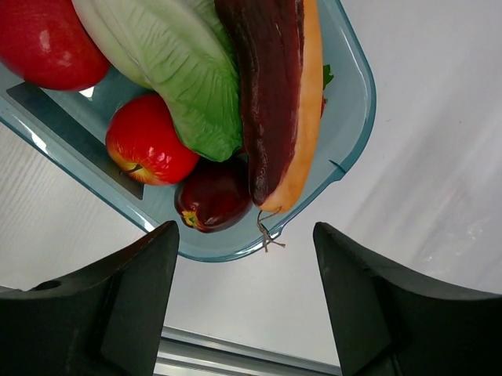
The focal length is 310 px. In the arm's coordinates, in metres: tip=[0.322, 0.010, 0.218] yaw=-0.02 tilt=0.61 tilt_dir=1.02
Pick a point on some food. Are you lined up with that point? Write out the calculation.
Food: pixel (143, 144)
Going straight down, the gripper lands at: (198, 162)
Error right in the picture ≈ -0.043 m
Error up in the picture ≈ 0.020 m
Picture right, in the arm's axes = (cos(yaw), sin(yaw)) = (cos(-0.02), sin(-0.02)) = (1.000, -0.020)
Picture up, in the arm's axes = (-sin(yaw), cos(yaw)) = (0.020, 1.000)
Move = error right × picture right + error up × picture up = -0.043 × (1.000, -0.020) + 0.020 × (0.020, 1.000) = (-0.043, 0.021) m
New position = tip + move = (0.322, 0.010) + (-0.043, 0.021) = (0.279, 0.031) m
Length of the move = √((-0.043)² + 0.021²) = 0.048 m
Lined up (within 0.02 m)? 0.048 ≥ 0.02, so no
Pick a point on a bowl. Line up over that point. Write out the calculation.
Bowl: pixel (63, 123)
Going straight down, the gripper lands at: (198, 162)
Error right in the picture ≈ -0.103 m
Error up in the picture ≈ 0.035 m
Picture right, in the arm's axes = (cos(yaw), sin(yaw)) = (cos(-0.02), sin(-0.02)) = (1.000, -0.020)
Picture up, in the arm's axes = (-sin(yaw), cos(yaw)) = (0.020, 1.000)
Move = error right × picture right + error up × picture up = -0.103 × (1.000, -0.020) + 0.035 × (0.020, 1.000) = (-0.102, 0.037) m
New position = tip + move = (0.322, 0.010) + (-0.102, 0.037) = (0.220, 0.047) m
Length of the move = √((-0.102)² + 0.037²) = 0.109 m
Lined up already (within 0.02 m)? 0.109 ≥ 0.02, so no
